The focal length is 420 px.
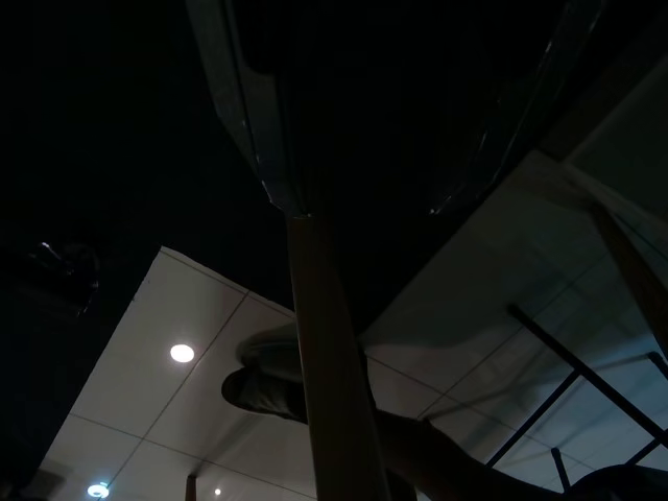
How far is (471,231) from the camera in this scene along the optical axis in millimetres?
842

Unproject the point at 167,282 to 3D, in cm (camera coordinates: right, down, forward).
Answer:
(-33.1, 4.6, 84.2)

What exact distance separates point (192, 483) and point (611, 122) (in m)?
1.331

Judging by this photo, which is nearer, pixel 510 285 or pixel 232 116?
pixel 232 116

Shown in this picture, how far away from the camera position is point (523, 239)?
85.8 centimetres

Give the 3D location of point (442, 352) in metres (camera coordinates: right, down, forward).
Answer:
(0.264, 0.221, 0.987)

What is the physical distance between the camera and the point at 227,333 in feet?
3.027

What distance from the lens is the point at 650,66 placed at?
2.071 ft

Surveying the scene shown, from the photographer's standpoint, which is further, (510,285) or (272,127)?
(510,285)

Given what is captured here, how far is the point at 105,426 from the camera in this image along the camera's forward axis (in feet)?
3.454

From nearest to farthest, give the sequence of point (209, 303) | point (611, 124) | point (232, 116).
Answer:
point (232, 116)
point (611, 124)
point (209, 303)

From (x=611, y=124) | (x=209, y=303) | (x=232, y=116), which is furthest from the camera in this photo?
(x=209, y=303)

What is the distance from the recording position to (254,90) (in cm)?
6.5

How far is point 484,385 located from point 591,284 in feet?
1.169

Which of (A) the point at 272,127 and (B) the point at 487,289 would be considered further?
(B) the point at 487,289

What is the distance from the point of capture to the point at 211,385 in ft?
3.286

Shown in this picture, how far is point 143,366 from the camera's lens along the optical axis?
96.1 centimetres

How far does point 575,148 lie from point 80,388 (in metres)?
1.167

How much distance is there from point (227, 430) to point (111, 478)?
0.392 metres

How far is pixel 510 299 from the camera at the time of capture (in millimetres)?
920

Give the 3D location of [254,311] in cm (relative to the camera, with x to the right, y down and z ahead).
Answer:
(-16.6, 11.2, 89.8)

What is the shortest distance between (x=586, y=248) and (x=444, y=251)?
0.309 metres

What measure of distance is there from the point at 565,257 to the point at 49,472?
1414 millimetres
